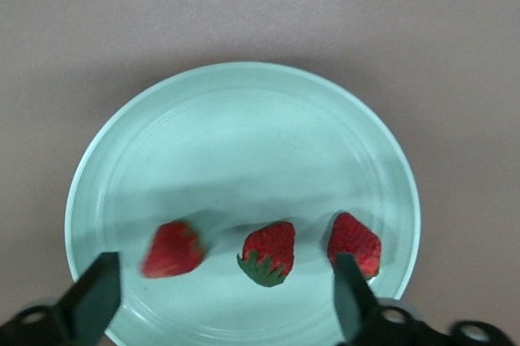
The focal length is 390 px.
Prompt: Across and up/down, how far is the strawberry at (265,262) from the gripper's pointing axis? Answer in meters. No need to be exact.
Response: 0.02 to the right and 0.02 down

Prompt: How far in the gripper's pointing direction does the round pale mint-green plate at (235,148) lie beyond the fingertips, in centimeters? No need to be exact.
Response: 7

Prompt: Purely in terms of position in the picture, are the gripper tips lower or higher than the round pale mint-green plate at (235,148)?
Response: lower

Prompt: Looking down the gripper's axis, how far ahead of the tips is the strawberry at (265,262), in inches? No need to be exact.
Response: 2

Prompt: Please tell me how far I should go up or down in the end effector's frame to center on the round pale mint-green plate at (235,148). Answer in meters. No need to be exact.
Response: 0.04 up

